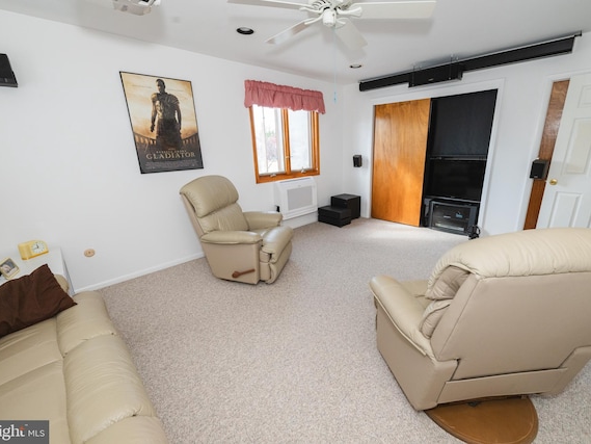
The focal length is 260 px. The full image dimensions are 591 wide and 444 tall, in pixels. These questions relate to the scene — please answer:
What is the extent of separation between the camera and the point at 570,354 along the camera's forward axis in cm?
106

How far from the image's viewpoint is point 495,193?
3218mm

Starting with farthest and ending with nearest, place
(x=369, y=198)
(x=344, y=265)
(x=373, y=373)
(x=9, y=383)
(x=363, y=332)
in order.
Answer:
(x=369, y=198) → (x=344, y=265) → (x=363, y=332) → (x=373, y=373) → (x=9, y=383)

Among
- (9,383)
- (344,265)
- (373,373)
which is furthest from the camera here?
(344,265)

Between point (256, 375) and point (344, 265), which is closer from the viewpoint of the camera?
point (256, 375)

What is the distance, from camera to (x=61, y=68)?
2.24 meters

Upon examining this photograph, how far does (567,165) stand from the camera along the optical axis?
100 inches

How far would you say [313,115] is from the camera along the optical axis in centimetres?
421

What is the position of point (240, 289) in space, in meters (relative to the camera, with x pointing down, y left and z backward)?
(0.66, 0.53, -2.54)

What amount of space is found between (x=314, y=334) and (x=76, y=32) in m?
3.14

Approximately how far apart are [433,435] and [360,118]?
433cm

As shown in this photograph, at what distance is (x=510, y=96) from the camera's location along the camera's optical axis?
2.93 meters

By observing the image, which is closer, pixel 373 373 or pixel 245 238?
pixel 373 373

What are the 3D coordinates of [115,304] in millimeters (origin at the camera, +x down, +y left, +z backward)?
(734, 1594, -2385)

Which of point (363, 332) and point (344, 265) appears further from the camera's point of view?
point (344, 265)

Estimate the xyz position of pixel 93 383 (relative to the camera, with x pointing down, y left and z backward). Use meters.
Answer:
(0.61, 0.76, -1.02)

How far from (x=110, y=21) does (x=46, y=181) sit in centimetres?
143

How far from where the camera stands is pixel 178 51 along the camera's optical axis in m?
2.78

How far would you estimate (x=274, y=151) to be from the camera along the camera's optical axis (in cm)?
391

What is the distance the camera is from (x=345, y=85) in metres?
4.44

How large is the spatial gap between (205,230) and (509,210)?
3.68m

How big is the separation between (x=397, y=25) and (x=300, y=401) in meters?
2.92

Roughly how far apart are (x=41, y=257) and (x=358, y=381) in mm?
2615
